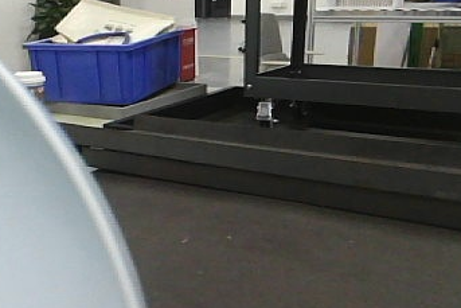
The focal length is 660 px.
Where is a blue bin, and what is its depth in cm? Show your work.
Position in the image: (88, 73)
Opposite edges: (103, 45), (106, 104)
Apparent span = sqrt((106 - 103)^2 + (104 - 45)^2) = 59 px
Physical span ≈ 15.2 cm
Depth = focal length * physical span / apparent span = 660 * 15.2 / 59 = 170.0 cm
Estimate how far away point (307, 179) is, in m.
1.014
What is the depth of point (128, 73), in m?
1.726
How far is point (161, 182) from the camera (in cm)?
115.8
